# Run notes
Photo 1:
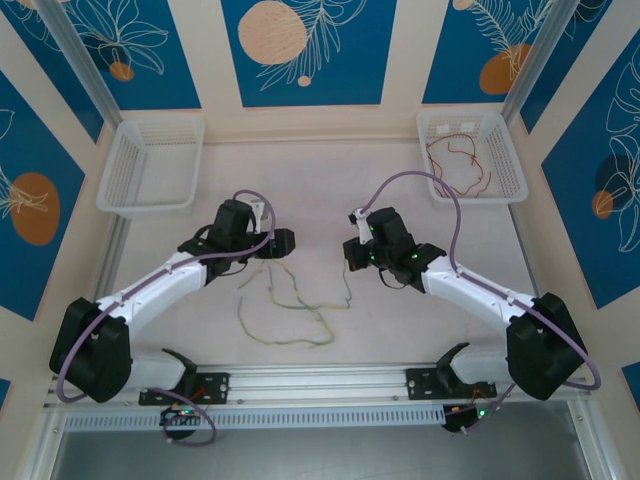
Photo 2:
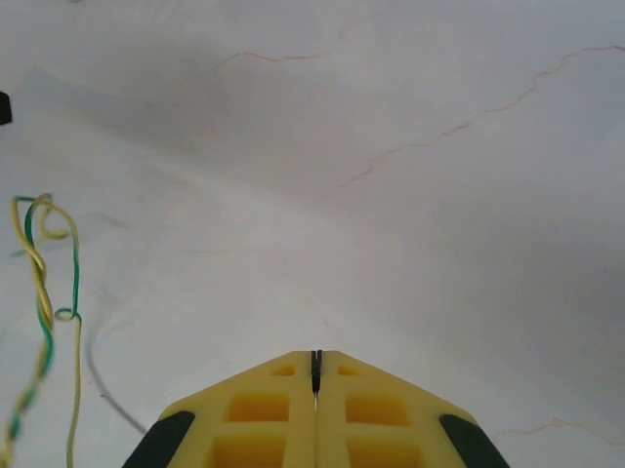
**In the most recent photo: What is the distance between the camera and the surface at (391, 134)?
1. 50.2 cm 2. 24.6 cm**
2

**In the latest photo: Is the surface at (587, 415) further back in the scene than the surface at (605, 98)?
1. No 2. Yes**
1

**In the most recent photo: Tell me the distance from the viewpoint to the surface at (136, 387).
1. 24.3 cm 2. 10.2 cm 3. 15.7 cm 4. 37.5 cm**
1

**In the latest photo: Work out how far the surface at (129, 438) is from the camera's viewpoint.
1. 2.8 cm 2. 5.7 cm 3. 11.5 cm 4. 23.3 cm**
4

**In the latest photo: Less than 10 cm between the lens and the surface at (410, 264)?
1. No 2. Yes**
1

